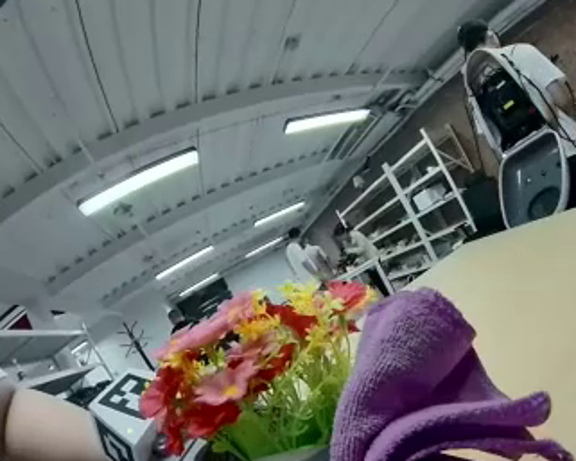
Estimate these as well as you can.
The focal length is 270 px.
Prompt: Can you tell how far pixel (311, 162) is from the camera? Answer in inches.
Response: 206.8 inches.

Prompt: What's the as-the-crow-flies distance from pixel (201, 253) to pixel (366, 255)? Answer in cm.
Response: 331.2 centimetres.

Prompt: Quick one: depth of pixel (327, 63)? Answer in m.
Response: 3.108 metres.

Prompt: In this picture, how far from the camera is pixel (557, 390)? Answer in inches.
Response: 5.0 inches.

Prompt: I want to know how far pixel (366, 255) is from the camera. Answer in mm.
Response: 4266 millimetres.

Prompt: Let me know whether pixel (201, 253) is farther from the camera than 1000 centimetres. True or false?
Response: False.

